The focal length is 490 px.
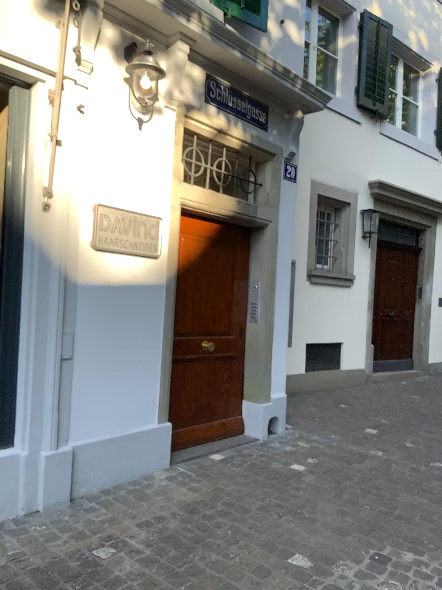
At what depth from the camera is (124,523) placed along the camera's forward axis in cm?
257

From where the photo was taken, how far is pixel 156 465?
3375 millimetres

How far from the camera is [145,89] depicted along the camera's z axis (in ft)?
10.8

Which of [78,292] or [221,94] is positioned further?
[221,94]

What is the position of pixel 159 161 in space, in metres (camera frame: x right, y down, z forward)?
(-0.43, -0.88, 3.43)

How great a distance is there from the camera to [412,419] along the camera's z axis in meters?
4.67

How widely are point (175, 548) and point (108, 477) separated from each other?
0.91m

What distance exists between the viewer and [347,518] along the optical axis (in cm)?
271

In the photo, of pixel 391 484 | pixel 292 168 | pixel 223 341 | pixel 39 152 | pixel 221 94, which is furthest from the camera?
pixel 292 168

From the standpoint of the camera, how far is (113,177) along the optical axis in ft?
10.2

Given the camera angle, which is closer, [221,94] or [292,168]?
[221,94]

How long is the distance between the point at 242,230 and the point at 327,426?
6.25 ft

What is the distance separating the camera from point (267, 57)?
153 inches

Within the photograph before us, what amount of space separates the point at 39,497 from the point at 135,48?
279 cm

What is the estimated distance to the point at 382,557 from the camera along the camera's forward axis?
233 cm

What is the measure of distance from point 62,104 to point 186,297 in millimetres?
1721

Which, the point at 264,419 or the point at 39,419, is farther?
the point at 264,419

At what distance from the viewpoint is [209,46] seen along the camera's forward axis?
3.52 meters

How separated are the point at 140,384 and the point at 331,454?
1.54 meters

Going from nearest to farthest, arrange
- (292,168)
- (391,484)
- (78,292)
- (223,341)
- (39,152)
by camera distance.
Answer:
1. (39,152)
2. (78,292)
3. (391,484)
4. (223,341)
5. (292,168)

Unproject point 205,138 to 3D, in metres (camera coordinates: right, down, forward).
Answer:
(-0.12, -1.20, 3.94)

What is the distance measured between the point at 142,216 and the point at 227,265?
1.20m

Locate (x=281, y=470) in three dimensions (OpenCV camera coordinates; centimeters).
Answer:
(41, 123, 335)
